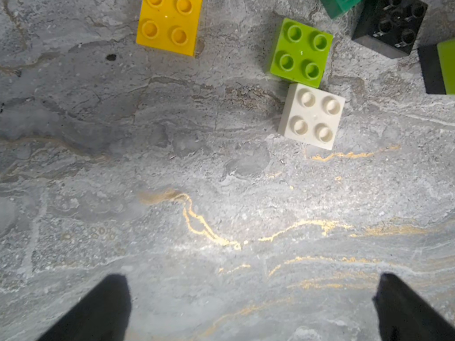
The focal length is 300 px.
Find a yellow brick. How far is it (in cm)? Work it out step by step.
Pixel: (170, 19)
Edges: (140, 15), (198, 24)
Size in pixels = √((198 − 140)² + (24 − 15)²) = 59 px
Real size ≈ 3.2 cm
Depth = focal length × real size ÷ size in pixels = 300 × 3.2 ÷ 59 = 16.3 cm
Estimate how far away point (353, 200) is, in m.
0.211
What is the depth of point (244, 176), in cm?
20.0
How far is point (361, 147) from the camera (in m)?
0.208
